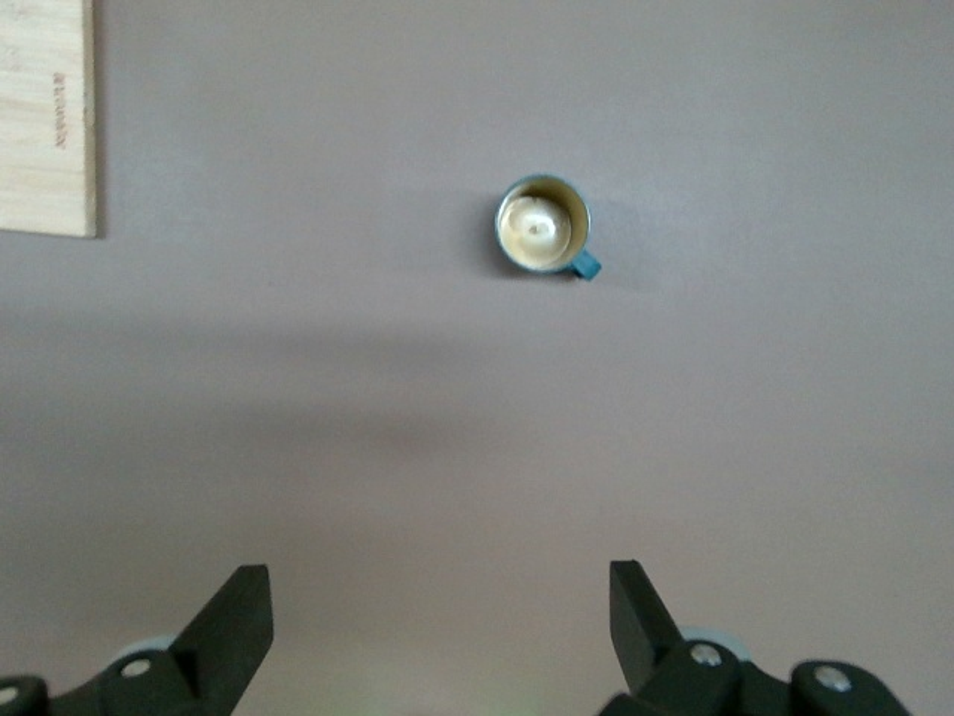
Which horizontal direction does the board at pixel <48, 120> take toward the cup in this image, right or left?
right
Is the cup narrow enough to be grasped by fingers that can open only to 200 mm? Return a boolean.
True
